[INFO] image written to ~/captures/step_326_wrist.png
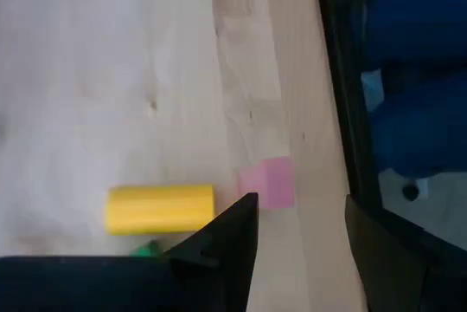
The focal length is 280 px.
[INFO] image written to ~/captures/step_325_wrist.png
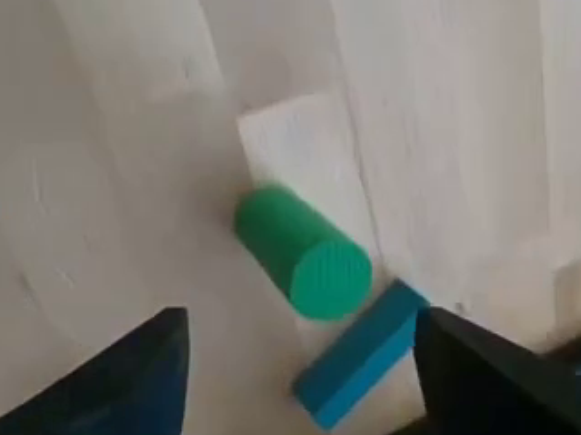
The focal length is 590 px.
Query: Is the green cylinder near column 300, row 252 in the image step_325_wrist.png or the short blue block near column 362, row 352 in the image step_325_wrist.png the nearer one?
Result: the green cylinder
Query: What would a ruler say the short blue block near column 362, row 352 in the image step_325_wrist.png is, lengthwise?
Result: ~7.3 cm
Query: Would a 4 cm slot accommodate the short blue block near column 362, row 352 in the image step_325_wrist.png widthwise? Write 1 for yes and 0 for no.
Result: 1
